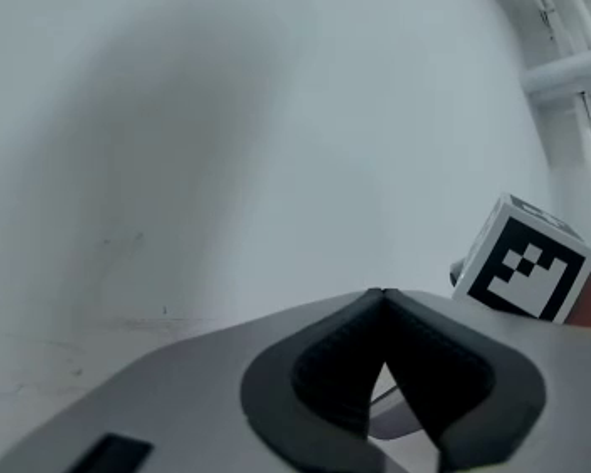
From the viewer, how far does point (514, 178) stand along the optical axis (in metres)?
0.769

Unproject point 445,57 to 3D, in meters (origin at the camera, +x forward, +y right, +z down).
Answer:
(0.544, 0.434, -0.536)

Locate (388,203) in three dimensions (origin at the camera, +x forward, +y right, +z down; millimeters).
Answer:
(455, 173, -58)

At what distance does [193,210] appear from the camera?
318 mm

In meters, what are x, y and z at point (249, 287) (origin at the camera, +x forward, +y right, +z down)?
(0.352, -0.060, 0.067)

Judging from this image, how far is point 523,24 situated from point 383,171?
2155 millimetres

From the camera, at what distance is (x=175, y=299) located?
315 millimetres

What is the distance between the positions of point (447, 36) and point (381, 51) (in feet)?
1.331

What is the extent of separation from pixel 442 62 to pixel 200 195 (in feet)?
2.395

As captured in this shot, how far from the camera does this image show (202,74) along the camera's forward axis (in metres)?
0.302

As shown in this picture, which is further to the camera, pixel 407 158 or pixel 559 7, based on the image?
pixel 559 7

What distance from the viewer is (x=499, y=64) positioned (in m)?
0.746

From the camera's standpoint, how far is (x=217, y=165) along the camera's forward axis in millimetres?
325

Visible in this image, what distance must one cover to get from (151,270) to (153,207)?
0.072m

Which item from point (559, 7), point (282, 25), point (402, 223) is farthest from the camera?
point (559, 7)

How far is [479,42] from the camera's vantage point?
25.78 inches

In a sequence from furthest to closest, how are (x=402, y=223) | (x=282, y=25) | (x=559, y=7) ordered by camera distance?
(x=559, y=7)
(x=402, y=223)
(x=282, y=25)

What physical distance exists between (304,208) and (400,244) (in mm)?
217

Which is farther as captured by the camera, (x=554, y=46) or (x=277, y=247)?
(x=554, y=46)

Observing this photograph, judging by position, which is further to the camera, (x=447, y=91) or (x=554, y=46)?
(x=554, y=46)

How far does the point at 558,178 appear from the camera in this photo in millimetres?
1095

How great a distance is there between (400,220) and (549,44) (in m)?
2.001

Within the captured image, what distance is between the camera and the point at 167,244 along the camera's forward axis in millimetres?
308
